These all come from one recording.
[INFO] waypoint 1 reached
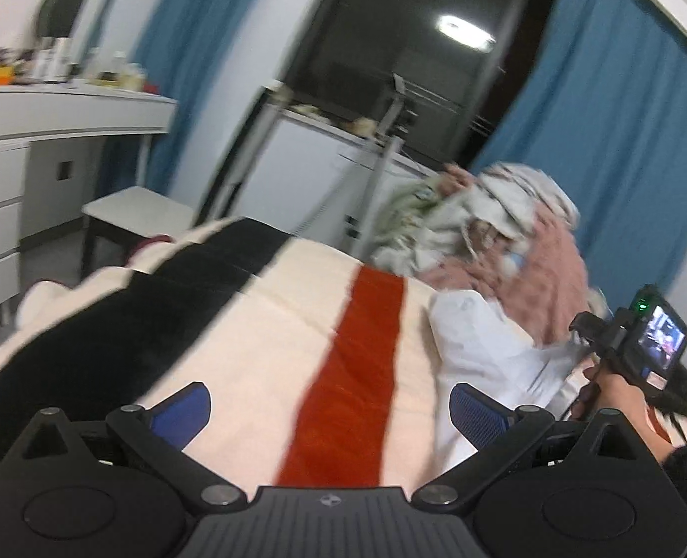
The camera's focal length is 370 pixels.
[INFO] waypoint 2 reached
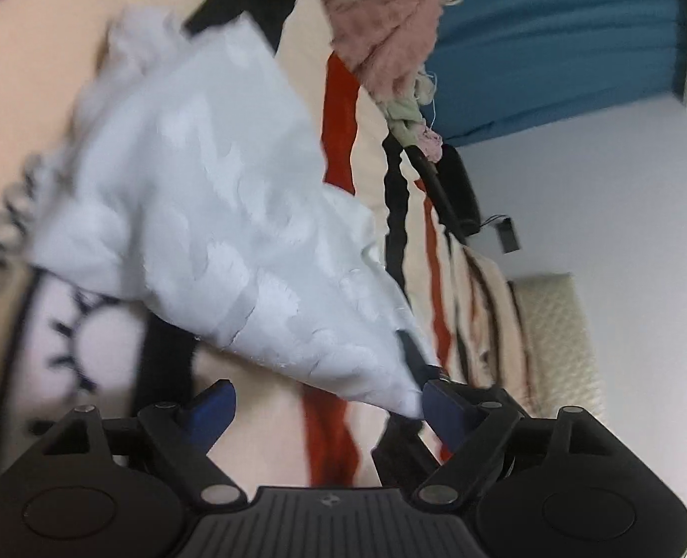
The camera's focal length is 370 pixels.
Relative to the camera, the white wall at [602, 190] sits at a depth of 1.60 metres.
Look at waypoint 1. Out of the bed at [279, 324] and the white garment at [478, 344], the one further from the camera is the white garment.
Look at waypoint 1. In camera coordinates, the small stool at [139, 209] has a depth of 1.12 metres.
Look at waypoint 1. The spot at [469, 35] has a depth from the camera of 1.54 metres.
